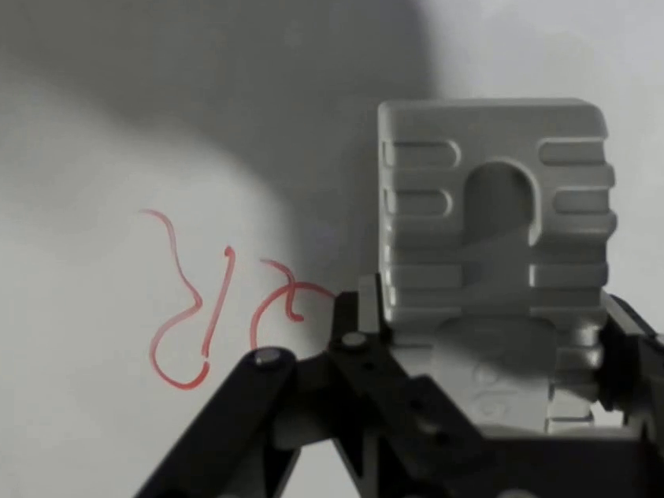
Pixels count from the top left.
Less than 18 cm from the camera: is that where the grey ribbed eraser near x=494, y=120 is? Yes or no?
Yes

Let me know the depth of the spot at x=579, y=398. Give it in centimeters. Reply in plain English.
Its depth is about 14.2 cm.

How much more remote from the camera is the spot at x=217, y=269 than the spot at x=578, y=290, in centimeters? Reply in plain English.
Around 10.0 cm deeper.

